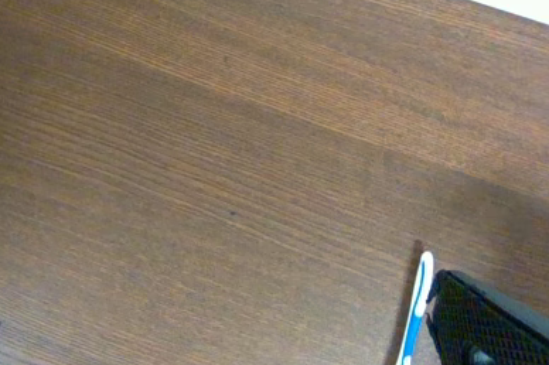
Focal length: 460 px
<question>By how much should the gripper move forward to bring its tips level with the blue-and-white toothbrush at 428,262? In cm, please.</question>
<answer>To be level with the blue-and-white toothbrush at 428,262, the gripper must still advance 21.2 cm.</answer>
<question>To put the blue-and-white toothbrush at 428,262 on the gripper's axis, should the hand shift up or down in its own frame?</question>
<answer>In the gripper's frame, pointing straight at the blue-and-white toothbrush at 428,262 requires the gripper to move down.</answer>
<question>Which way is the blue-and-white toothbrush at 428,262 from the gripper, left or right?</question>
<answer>The side of the gripper that the blue-and-white toothbrush at 428,262 is on is the right.</answer>
